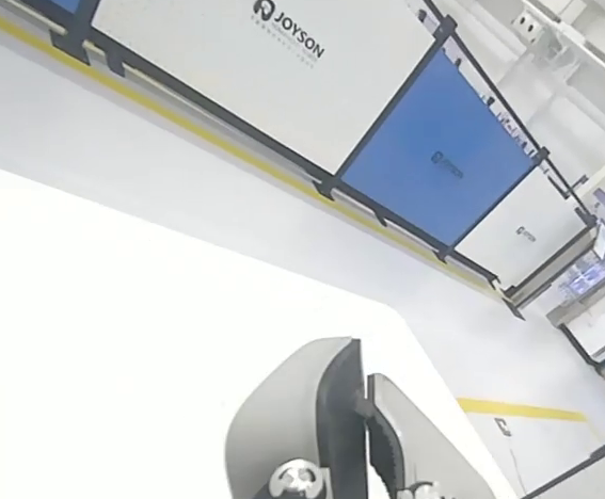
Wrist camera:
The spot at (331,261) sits 5.9 feet from the camera.
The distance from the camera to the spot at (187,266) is 1.6 feet.
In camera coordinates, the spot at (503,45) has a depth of 14.3 feet.
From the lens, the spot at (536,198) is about 8.0 feet away.
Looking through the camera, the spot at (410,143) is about 6.9 feet away.
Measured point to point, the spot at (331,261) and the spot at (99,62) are 3.3 feet apart.
